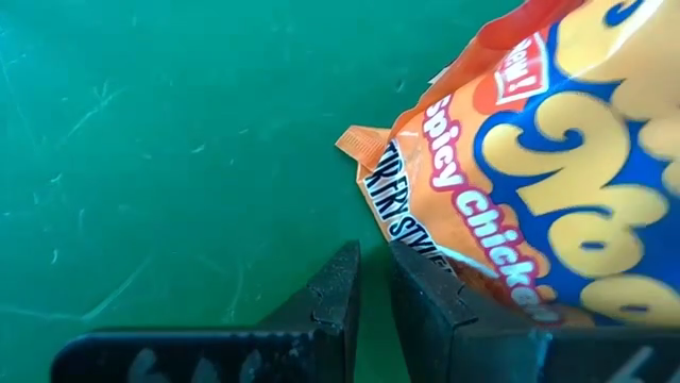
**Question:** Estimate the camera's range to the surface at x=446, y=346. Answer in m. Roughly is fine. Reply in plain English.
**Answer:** From where the picture was taken, the surface at x=446, y=346 is about 0.06 metres away.

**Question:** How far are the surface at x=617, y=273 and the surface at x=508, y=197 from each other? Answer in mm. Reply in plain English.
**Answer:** The vector from the surface at x=617, y=273 to the surface at x=508, y=197 has a length of 24 millimetres.

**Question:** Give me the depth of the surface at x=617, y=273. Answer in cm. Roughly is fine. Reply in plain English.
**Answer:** Looking through the camera, the surface at x=617, y=273 is about 6 centimetres away.

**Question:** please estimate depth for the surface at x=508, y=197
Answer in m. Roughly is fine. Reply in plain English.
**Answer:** The surface at x=508, y=197 has a depth from the camera of 0.07 metres.

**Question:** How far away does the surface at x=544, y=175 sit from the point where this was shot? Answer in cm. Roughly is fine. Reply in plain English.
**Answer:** The distance between the lens and the surface at x=544, y=175 is 7 centimetres.

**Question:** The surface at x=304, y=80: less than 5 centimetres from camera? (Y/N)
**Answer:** N

